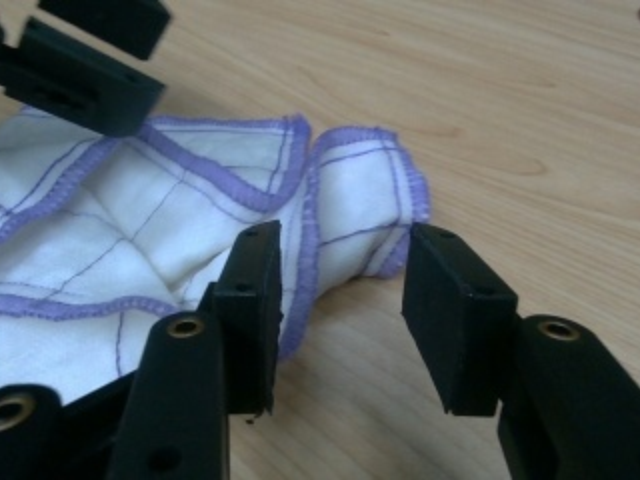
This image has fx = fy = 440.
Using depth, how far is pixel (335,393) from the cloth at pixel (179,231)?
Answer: ~7.8 cm
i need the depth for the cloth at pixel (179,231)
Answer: ~15.5 cm
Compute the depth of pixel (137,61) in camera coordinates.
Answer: ~25.6 cm
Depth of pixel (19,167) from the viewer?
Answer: ~15.6 cm
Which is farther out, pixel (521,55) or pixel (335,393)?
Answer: pixel (521,55)
